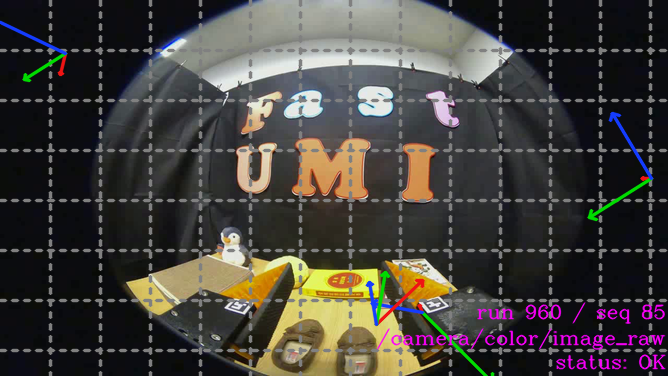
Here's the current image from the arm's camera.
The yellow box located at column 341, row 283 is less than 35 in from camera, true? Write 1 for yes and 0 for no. 1
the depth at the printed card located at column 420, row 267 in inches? In this image, the depth of the printed card located at column 420, row 267 is roughly 20.5 in.
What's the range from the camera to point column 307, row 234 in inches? The distance between the lens and point column 307, row 234 is 31.5 in.
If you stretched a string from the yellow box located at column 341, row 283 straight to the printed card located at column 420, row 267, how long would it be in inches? A straight line from the yellow box located at column 341, row 283 to the printed card located at column 420, row 267 would be 11.4 in long.
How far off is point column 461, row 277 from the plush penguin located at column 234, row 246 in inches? The distance separating the plush penguin located at column 234, row 246 and point column 461, row 277 is roughly 45.1 in.
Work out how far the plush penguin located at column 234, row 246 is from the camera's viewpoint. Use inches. The camera depth at the plush penguin located at column 234, row 246 is 23.2 in.
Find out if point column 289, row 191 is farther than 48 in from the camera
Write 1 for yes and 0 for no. 0
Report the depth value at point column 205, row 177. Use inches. In camera coordinates, point column 205, row 177 has a depth of 35.6 in.
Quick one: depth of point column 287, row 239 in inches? The camera's distance to point column 287, row 239 comes out to 32.3 in.
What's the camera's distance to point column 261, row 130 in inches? The camera sees point column 261, row 130 at a depth of 33.9 in.
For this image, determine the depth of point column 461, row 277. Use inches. Measured from the camera, point column 461, row 277 is 25.9 in away.
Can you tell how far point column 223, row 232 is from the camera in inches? From the viewpoint of this photo, point column 223, row 232 is 23.0 in away.
